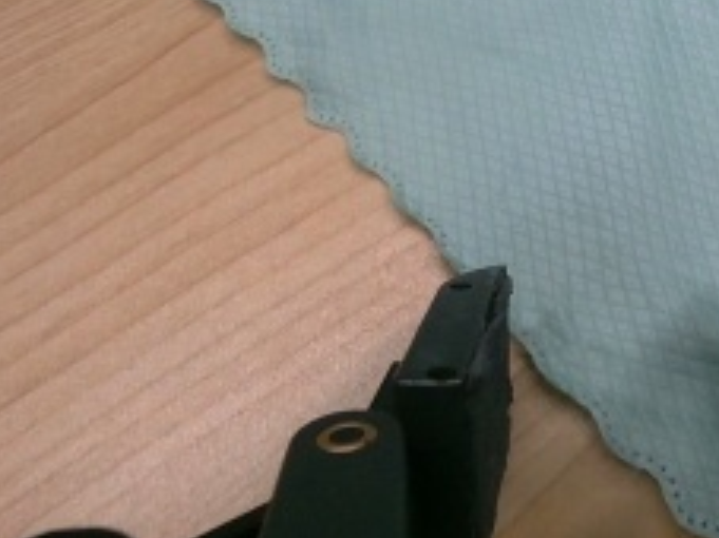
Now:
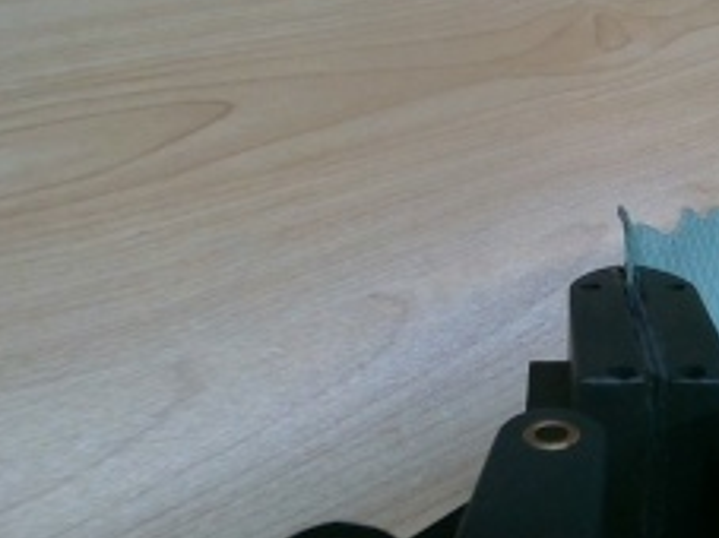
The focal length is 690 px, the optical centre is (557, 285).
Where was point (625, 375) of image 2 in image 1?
on the gripper
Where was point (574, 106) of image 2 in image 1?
out of view
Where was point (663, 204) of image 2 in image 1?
out of view
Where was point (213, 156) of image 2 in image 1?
out of view
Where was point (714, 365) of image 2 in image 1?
on the gripper
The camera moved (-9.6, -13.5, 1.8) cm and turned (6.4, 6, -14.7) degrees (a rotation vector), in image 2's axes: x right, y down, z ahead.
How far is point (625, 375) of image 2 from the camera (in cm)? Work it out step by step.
In image 1: it moves with the camera, so can't triangulate
Estimated depth ≈ 8.4 cm
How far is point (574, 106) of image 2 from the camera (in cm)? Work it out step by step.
In image 1: out of view, so can't triangulate
Estimated depth ≈ 18.5 cm
